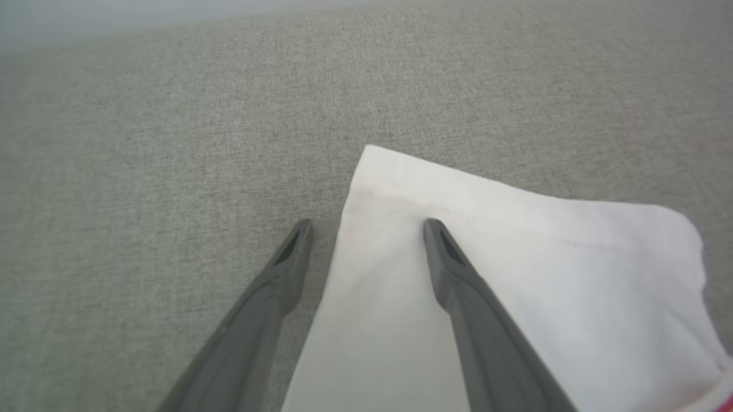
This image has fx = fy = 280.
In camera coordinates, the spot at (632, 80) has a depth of 0.129m.
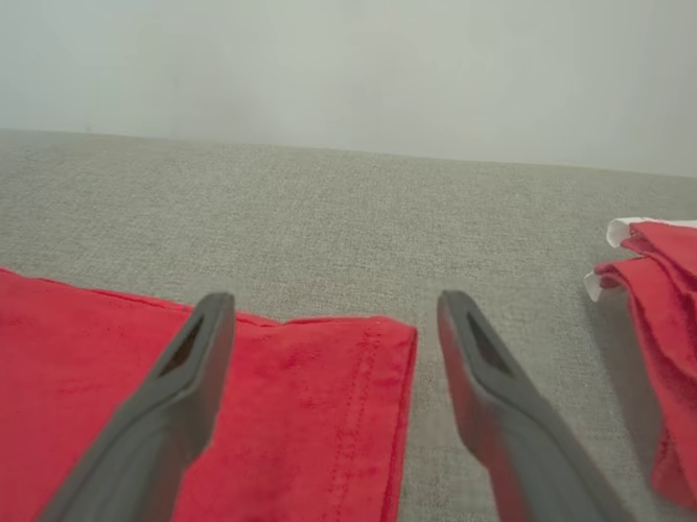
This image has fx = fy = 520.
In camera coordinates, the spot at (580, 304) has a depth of 0.232m.
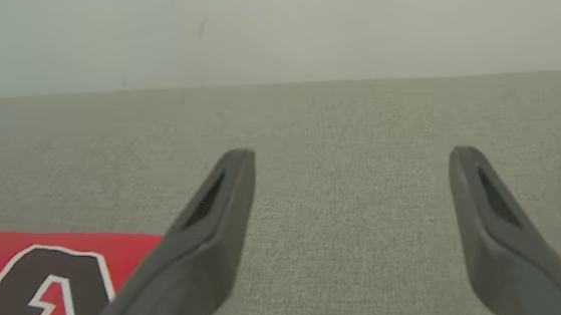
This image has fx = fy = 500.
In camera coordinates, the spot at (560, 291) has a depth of 0.066m.
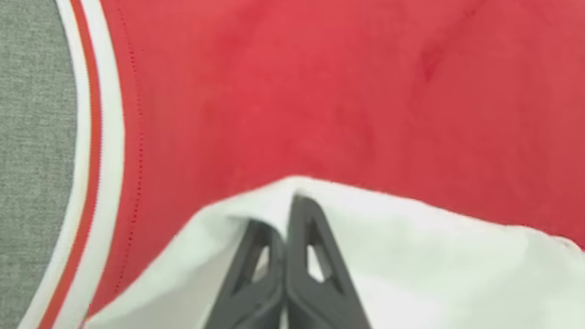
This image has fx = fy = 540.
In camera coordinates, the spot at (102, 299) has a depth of 0.151m.
